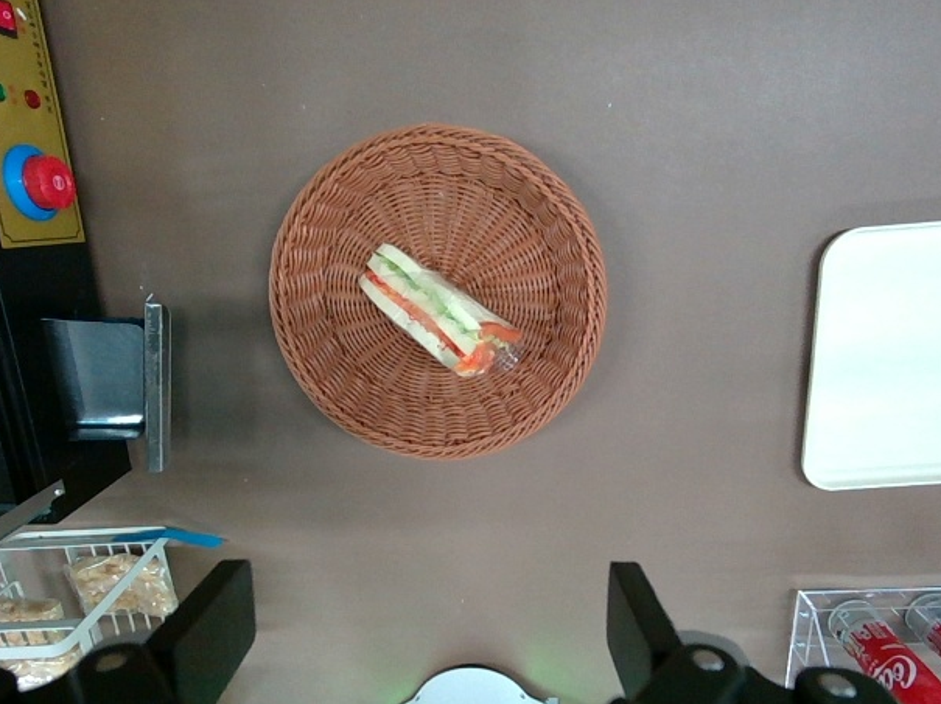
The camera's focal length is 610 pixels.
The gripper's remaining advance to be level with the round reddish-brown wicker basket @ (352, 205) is 15.9 inches.
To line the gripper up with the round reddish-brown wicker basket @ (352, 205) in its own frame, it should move 3.9 inches left and 5.6 inches up.
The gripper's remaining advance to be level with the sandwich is 13.1 inches.
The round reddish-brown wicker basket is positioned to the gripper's left.
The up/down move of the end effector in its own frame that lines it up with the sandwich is 2.0 inches up.
